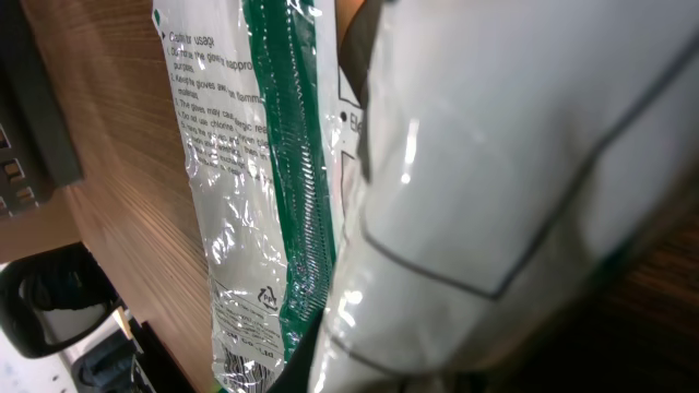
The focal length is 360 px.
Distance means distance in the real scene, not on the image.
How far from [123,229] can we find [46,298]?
1231 mm

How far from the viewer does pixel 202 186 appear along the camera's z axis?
0.14 m

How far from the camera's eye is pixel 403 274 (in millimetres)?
64

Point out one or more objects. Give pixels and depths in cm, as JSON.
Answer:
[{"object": "barcode", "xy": [243, 369], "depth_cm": 16.9}, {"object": "glossy package", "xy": [257, 164], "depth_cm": 11.0}]

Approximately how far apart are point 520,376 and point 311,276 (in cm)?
5.9

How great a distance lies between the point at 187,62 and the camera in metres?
0.12

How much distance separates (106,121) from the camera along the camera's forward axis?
228 millimetres

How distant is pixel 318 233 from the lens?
0.10 metres

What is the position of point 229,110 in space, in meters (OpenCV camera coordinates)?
(-0.037, -0.027, 0.111)

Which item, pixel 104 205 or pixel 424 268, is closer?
pixel 424 268

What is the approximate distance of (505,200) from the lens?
0.06m

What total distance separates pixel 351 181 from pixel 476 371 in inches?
1.83

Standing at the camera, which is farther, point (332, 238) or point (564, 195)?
point (332, 238)

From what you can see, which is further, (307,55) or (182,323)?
(182,323)

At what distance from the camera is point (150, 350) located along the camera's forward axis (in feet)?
1.32

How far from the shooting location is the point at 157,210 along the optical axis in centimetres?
21.4

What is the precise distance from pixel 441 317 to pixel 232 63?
0.09 m

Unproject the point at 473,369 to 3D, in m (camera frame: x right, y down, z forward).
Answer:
(0.025, 0.034, 0.068)
